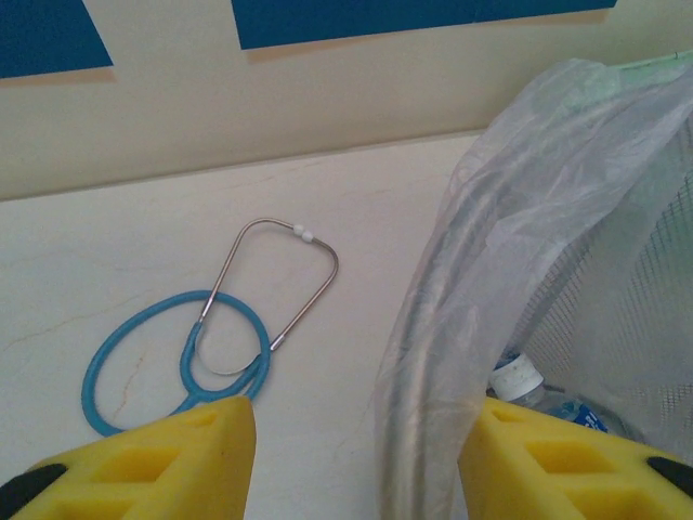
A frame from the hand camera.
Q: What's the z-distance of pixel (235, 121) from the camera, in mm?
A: 486mm.
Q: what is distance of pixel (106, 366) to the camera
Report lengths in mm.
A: 373mm.
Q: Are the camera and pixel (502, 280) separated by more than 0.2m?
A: Nope.
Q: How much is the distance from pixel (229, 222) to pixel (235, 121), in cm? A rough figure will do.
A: 12cm.
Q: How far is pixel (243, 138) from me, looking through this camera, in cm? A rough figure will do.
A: 51cm.
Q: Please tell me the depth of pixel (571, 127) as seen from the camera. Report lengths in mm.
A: 124mm.
